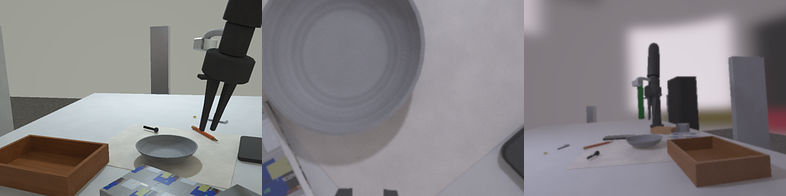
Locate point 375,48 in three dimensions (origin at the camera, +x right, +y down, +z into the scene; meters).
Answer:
(-0.015, -0.042, 0.232)

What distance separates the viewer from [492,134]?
8.90 inches

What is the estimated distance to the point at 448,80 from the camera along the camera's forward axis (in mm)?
230

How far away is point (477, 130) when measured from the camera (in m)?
0.23

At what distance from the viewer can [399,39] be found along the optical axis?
224 millimetres

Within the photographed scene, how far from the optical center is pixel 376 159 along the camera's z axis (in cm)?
23.4

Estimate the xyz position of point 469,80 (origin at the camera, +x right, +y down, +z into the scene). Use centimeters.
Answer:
(6.3, -1.5, 22.9)

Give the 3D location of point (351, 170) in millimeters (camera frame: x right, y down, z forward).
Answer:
(-38, 66, 236)

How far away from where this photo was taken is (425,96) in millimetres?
232

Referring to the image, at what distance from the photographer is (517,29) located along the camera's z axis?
0.743 feet

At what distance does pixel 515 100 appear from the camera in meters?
0.23

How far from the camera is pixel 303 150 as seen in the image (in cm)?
24.1
